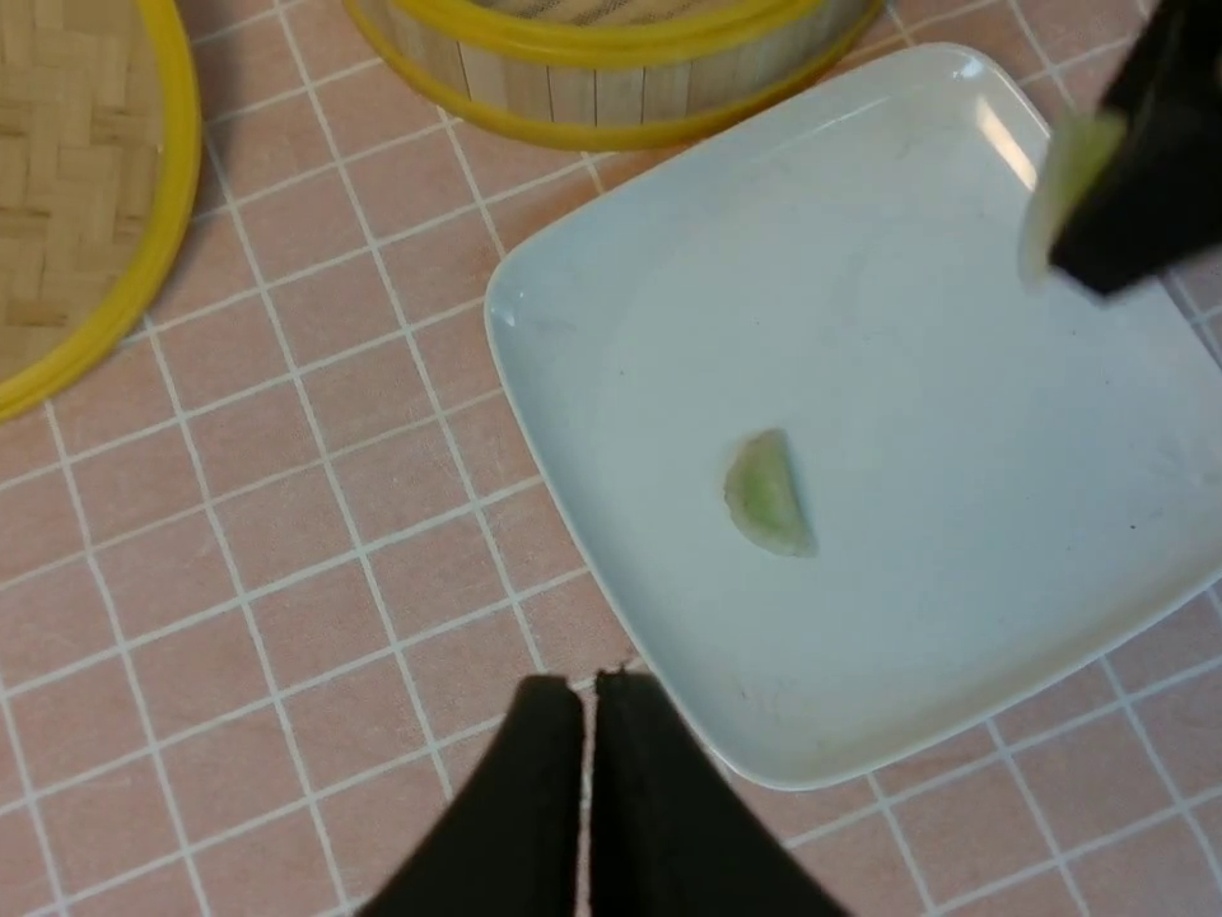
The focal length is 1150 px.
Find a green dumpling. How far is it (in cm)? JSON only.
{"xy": [763, 501], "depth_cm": 42.8}
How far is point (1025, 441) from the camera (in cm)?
43.2
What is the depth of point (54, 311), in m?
0.459
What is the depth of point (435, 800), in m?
0.417
